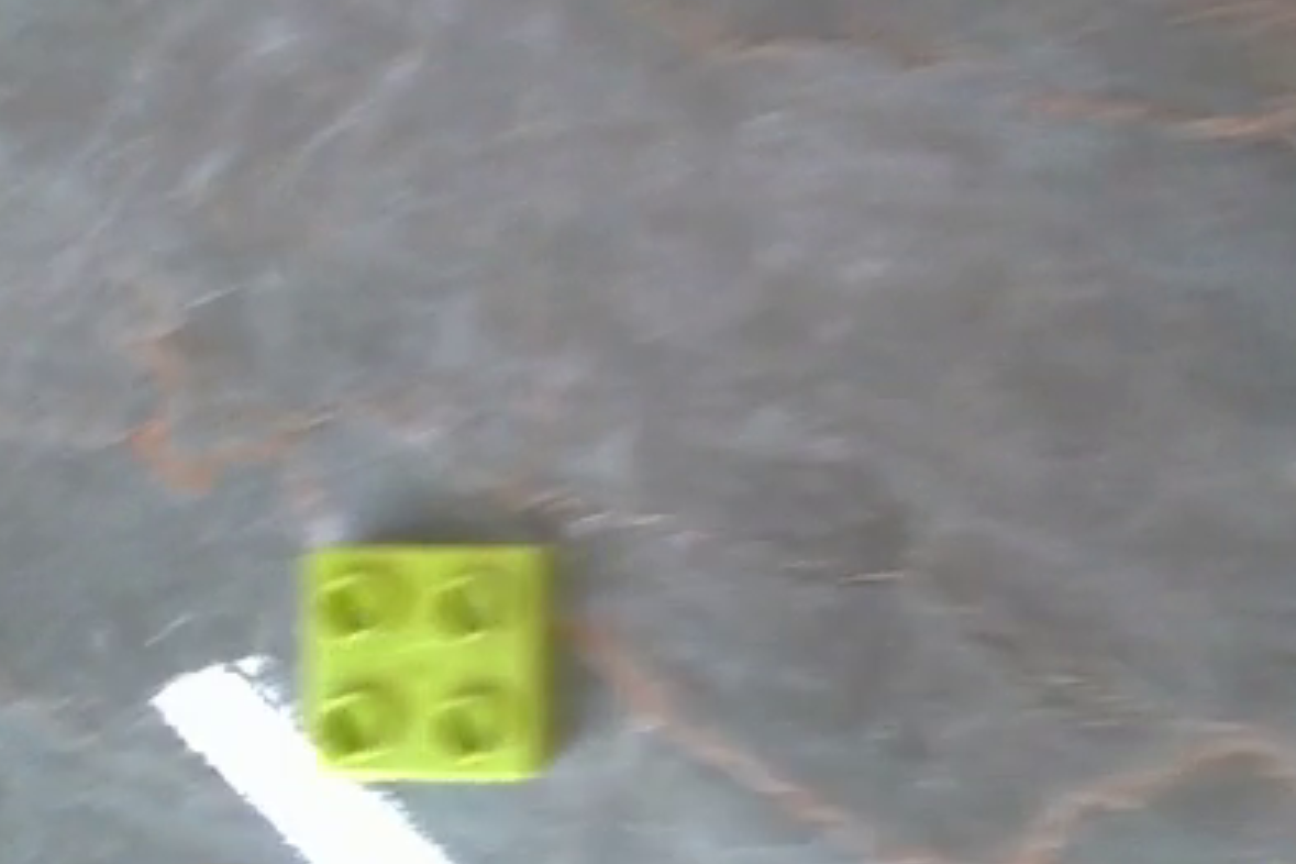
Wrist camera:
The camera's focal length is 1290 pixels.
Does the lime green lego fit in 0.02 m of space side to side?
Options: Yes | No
No
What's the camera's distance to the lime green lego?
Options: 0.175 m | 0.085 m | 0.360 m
0.175 m
